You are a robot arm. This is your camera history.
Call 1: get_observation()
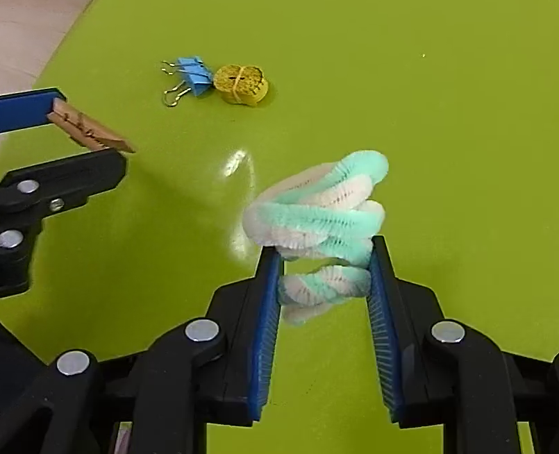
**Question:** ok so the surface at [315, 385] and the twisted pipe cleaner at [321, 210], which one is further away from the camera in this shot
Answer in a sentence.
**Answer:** Of the surface at [315, 385] and the twisted pipe cleaner at [321, 210], the camera is farther from the surface at [315, 385].

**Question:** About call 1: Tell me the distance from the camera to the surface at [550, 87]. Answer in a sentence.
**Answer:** The range from the camera to the surface at [550, 87] is 19.6 centimetres.

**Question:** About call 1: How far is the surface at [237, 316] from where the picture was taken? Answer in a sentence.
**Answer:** The distance between the lens and the surface at [237, 316] is 9.2 centimetres.

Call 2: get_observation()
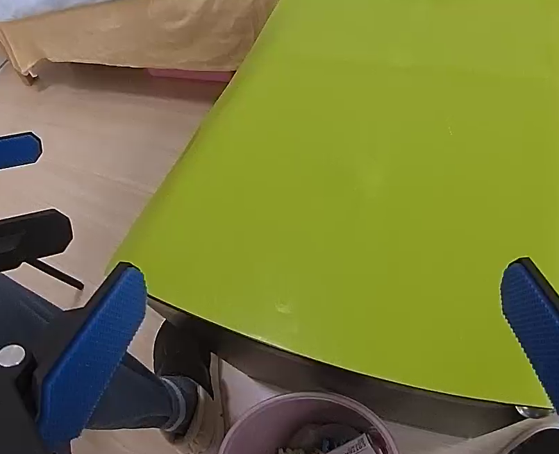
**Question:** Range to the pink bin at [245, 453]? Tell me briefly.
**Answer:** The pink bin at [245, 453] sits 50.2 centimetres from the camera.

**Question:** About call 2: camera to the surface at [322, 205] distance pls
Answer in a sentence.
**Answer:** From the look of it, the surface at [322, 205] is 39.7 centimetres from the camera.

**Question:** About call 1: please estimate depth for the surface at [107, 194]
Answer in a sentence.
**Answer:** The distance from the camera to the surface at [107, 194] is 24.0 centimetres.

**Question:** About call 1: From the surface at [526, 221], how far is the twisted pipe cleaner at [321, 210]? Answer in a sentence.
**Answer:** The direct distance between the surface at [526, 221] and the twisted pipe cleaner at [321, 210] works out to 13.7 centimetres.

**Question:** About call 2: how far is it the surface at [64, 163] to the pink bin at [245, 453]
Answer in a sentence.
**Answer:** The estimated distance from the pink bin at [245, 453] to the surface at [64, 163] is 102.6 centimetres.

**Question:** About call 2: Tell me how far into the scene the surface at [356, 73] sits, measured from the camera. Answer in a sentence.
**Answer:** In camera coordinates, the surface at [356, 73] has a depth of 48.4 centimetres.

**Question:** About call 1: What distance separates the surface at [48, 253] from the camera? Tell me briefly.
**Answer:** The surface at [48, 253] sits 24.0 centimetres from the camera.

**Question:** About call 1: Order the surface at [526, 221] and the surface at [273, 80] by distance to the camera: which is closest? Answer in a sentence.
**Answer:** Of the surface at [526, 221] and the surface at [273, 80], the one in front from the camera's view is the surface at [526, 221].

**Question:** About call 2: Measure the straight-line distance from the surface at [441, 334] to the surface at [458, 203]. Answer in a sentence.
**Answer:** Taking depth into account, the surface at [441, 334] and the surface at [458, 203] are 12.4 centimetres apart.

